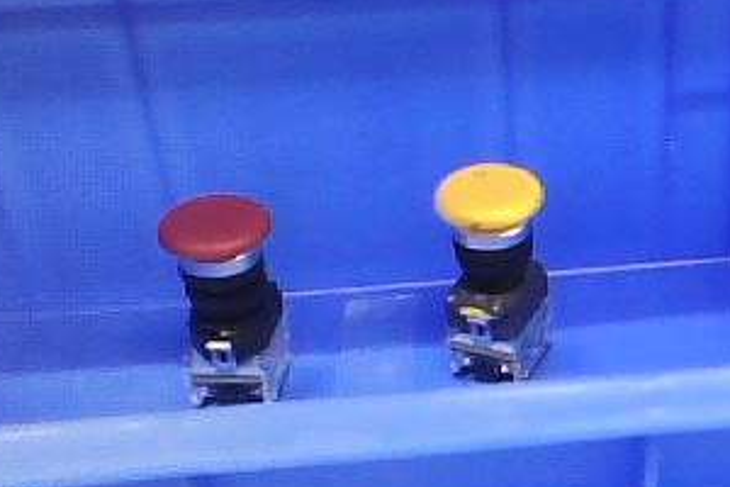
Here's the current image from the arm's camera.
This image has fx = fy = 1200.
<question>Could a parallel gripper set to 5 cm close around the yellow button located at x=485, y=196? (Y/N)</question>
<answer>Y</answer>
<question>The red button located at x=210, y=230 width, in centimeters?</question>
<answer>The red button located at x=210, y=230 is approximately 3.7 cm in width.</answer>
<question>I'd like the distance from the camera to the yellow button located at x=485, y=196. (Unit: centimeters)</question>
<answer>The distance between the lens and the yellow button located at x=485, y=196 is 42.1 cm.</answer>
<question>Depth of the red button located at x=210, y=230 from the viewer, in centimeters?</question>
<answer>In this image, the depth of the red button located at x=210, y=230 is roughly 41.5 cm.</answer>
